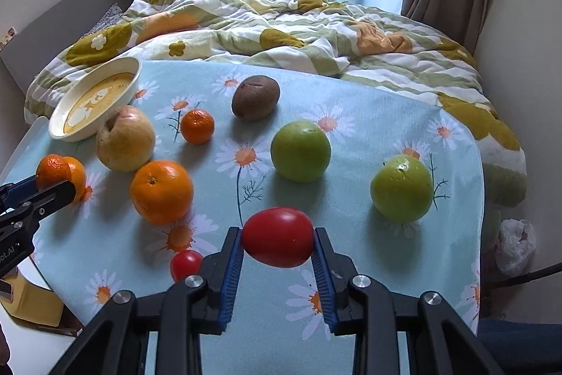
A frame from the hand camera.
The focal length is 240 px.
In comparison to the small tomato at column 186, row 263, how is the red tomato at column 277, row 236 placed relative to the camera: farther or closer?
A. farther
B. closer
B.
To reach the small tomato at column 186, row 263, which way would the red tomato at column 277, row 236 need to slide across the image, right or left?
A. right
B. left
B.
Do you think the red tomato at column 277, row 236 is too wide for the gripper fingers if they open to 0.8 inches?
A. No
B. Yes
B.
